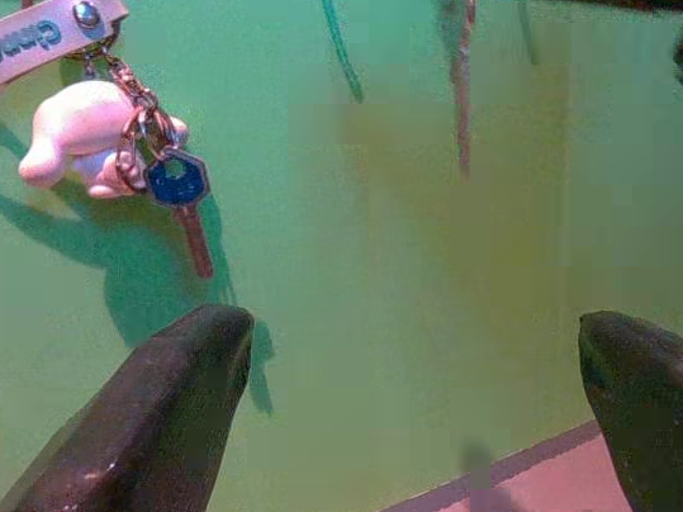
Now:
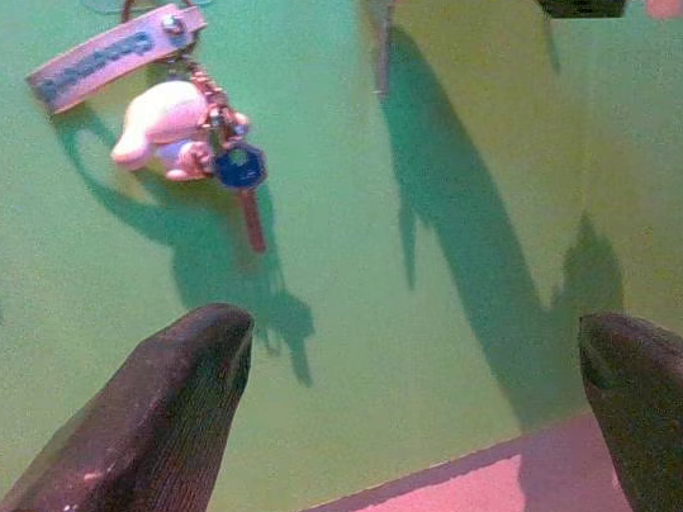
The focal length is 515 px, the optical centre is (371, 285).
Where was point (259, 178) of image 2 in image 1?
[200, 192]
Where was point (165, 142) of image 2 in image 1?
[84, 153]
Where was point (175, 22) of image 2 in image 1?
[89, 9]
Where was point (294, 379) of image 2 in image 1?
[253, 408]
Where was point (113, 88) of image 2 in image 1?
[16, 88]
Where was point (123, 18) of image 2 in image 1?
[24, 5]
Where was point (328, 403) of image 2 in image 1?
[294, 437]
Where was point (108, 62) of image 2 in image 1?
[5, 57]
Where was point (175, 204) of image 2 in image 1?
[102, 223]
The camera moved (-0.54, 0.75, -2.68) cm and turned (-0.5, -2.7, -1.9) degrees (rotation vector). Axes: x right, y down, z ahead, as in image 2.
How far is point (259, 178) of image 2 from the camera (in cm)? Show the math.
Match in image 1: (200, 192)
Lens distortion: small
Without the rotation = (200, 192) rotated by (0.5, 2.7, 1.9) degrees = (229, 184)
Parallax in x = 229 − 259 = -30 px
Pixels from centre = 229 − 371 = -142 px
Depth = (focal length × move right − pixels from centre × move ahead) ÷ parallax = (515 × (-0.54) − (-142) × (-2.68)) ÷ (-30) = (-278.1 − 380.56) ÷ (-30) = -658.66 ÷ (-30) = 22.0 cm
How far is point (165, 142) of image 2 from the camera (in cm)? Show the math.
Match in image 1: (84, 153)
Lens distortion: small
Without the rotation = (84, 153) rotated by (0.5, 2.7, 1.9) degrees = (119, 143)
Parallax in x = 119 − 165 = -46 px
Pixels from centre = 119 − 371 = -252 px
Depth = (focal length × move right − pixels from centre × move ahead) ÷ parallax = (515 × (-0.54) − (-252) × (-2.68)) ÷ (-46) = (-278.1 − 675.36) ÷ (-46) = -953.46 ÷ (-46) = 20.7 cm
